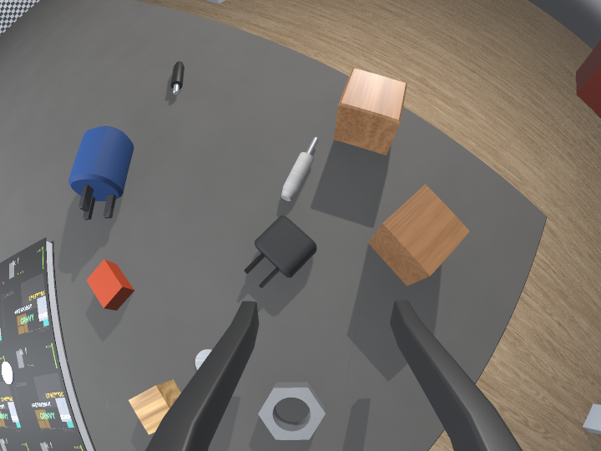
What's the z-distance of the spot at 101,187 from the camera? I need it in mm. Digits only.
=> 176
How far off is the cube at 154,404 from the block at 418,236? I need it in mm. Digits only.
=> 176
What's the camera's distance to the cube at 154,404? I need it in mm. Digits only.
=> 131
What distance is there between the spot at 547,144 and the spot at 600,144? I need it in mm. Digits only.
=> 795
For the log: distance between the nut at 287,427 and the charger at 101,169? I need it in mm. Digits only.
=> 203
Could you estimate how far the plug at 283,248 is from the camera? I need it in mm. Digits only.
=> 168
